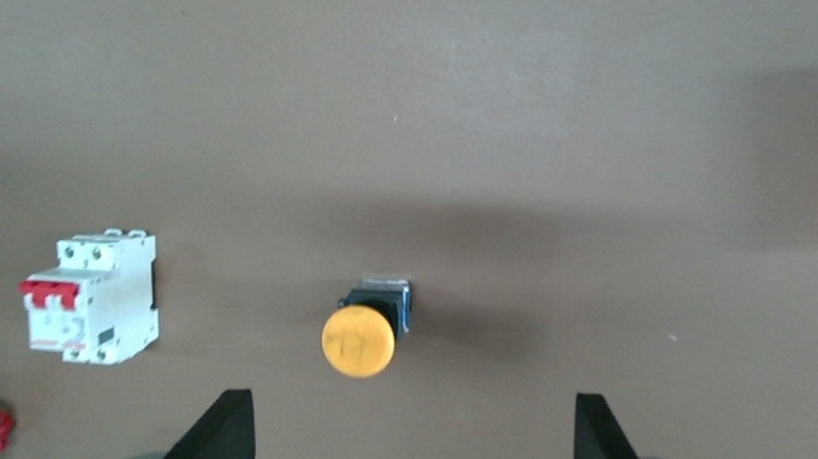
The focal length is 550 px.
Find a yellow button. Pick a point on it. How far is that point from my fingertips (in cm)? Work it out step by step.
Where the fingertips would meet: at (419, 407), depth ≈ 16.4 cm
Yellow button: at (359, 341), depth ≈ 29.0 cm
Forward = object depth - fingertip depth = 29.0 - 16.4 = 12.6 cm
Right of the fingertips ≈ -4.0 cm
Down from the fingertips ≈ 1.1 cm
Distance = sqrt(forward^2 + right^2 + down^2) = sqrt(12.6^2 + (-4.0)^2 + 1.1^2) = 13.3 cm
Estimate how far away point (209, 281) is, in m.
0.374
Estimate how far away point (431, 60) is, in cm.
34.5
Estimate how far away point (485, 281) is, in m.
0.361
